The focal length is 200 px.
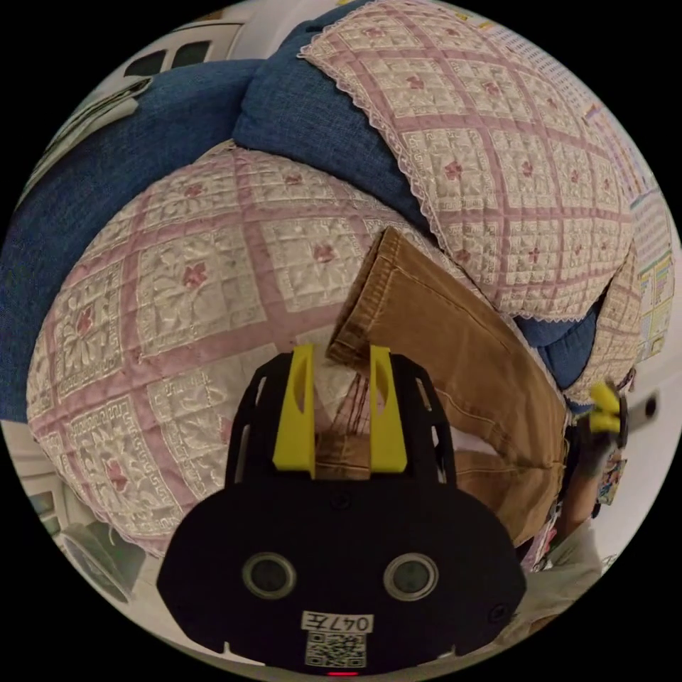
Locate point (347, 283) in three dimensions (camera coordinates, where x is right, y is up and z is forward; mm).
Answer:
(6, 123, 373)

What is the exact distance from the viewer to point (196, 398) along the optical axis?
22.6cm

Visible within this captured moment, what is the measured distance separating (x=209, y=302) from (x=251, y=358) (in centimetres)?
11.2

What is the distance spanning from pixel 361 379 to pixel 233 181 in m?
0.522

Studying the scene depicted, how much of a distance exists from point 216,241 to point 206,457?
34.8cm

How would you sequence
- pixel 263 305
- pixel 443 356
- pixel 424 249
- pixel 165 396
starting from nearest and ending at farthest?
pixel 165 396 → pixel 263 305 → pixel 443 356 → pixel 424 249

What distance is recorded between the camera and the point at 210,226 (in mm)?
287

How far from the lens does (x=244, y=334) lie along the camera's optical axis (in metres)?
0.276

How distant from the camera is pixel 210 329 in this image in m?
0.256

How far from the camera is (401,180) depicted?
0.374m

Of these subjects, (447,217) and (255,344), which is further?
(447,217)

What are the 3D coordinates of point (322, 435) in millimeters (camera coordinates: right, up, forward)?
(-32, -129, 277)

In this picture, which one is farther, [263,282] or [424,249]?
[424,249]

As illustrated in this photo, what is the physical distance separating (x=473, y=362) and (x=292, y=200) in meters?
0.566

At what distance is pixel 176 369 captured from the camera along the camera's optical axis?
22.2 centimetres

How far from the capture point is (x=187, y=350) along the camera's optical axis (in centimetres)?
23.4

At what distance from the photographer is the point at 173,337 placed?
228 mm

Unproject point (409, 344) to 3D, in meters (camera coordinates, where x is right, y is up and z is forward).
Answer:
(0.123, 0.006, 0.364)

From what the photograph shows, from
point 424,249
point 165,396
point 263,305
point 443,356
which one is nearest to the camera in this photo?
point 165,396

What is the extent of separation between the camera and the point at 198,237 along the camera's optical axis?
0.895ft

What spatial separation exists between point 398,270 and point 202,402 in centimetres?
43.3

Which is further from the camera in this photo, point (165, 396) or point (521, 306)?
point (521, 306)

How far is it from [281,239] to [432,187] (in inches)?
14.77
